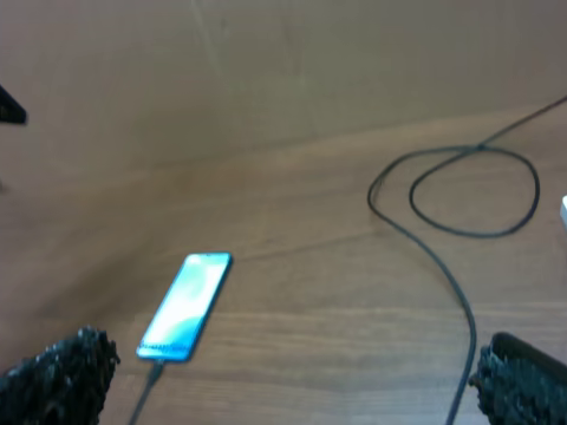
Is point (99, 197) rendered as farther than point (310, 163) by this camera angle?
Yes

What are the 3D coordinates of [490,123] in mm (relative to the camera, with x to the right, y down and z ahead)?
(325, -140, 581)

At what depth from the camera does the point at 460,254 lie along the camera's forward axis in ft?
1.388

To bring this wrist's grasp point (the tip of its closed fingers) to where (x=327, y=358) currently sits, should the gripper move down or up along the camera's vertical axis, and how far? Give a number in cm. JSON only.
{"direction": "down", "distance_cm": 11.3}

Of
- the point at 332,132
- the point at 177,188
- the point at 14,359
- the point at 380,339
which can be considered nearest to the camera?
the point at 380,339

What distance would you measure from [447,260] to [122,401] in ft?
1.286

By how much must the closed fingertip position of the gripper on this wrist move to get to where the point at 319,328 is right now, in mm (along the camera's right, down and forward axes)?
(35, 91, 317)

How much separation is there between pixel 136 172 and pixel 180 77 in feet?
0.859

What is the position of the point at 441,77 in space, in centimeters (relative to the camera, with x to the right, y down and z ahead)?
(25.0, -21.4, 59.2)

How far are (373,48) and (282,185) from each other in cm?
25.8

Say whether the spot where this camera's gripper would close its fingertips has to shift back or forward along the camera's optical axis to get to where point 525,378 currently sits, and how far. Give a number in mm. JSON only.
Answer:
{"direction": "back", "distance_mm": 18}

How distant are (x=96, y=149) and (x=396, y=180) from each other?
64.5 centimetres

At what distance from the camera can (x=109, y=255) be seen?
0.648 meters

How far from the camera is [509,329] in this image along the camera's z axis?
344mm

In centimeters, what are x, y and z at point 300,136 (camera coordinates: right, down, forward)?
(3.3, -14.2, 71.5)

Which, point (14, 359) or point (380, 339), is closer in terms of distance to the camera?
point (380, 339)

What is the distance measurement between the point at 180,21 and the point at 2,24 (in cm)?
33.9

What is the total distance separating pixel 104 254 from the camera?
65.6cm

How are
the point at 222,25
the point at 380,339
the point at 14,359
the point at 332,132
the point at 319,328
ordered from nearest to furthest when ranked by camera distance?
the point at 380,339
the point at 319,328
the point at 14,359
the point at 222,25
the point at 332,132

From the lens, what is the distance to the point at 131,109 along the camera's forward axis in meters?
0.757

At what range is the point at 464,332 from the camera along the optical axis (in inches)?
14.03

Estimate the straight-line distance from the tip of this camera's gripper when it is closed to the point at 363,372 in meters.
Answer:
0.300

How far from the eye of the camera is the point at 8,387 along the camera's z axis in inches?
2.58

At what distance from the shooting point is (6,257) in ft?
2.479

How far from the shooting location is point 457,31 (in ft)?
1.784

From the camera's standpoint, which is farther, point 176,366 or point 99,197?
point 99,197

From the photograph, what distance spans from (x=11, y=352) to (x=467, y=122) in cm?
75.6
